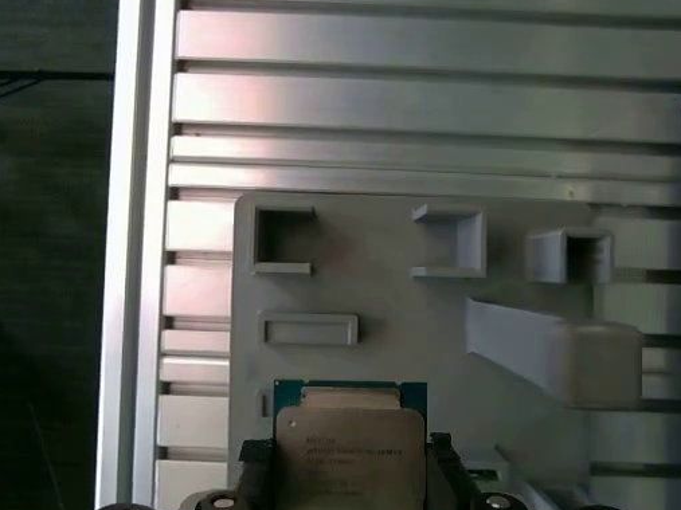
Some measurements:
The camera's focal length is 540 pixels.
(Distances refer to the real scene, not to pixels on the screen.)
The segment joining the spot at column 44, row 220 and the spot at column 93, row 171 has a length of 6.2 inches.
The range from the camera to the spot at column 403, row 444 is 6.0 inches.
Comparing the spot at column 93, row 171 and the spot at column 117, row 220, the more distant object is the spot at column 93, row 171.
Of the spot at column 28, row 400 and the spot at column 320, row 244, the shallower in depth is the spot at column 320, row 244.
How much farther the spot at column 44, row 220 is than the spot at column 617, row 234 from the camera: 32.9 inches.
Between the spot at column 403, row 444 and the spot at column 28, row 400, the distance is 49.3 inches.
